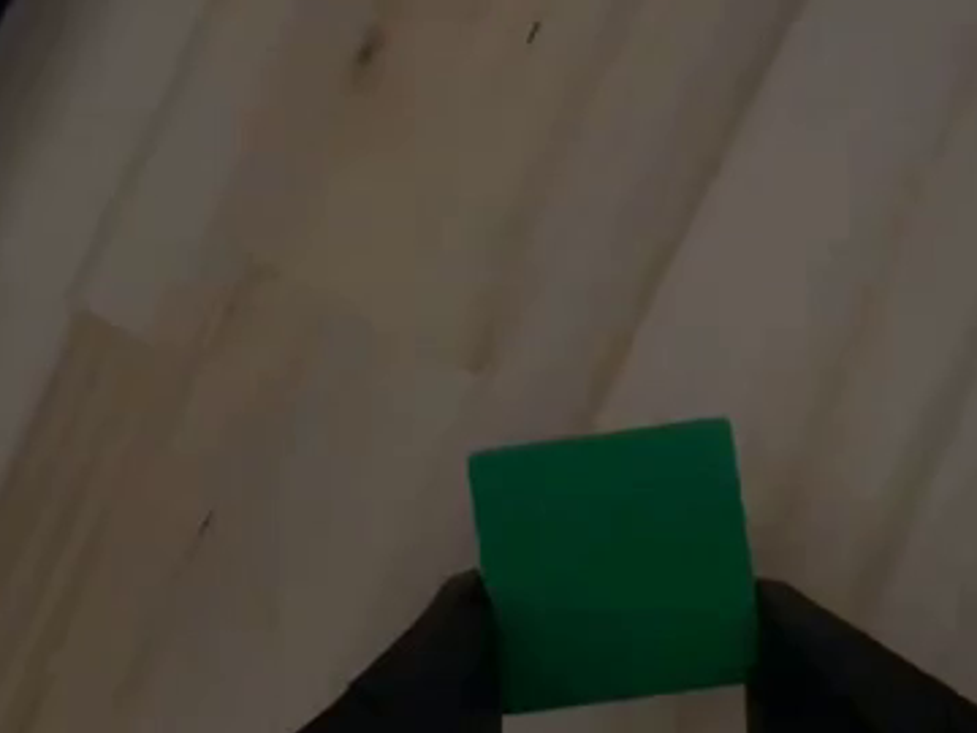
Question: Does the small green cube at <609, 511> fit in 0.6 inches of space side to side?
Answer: no

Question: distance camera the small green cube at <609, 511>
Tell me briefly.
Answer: 4.0 inches from the camera.

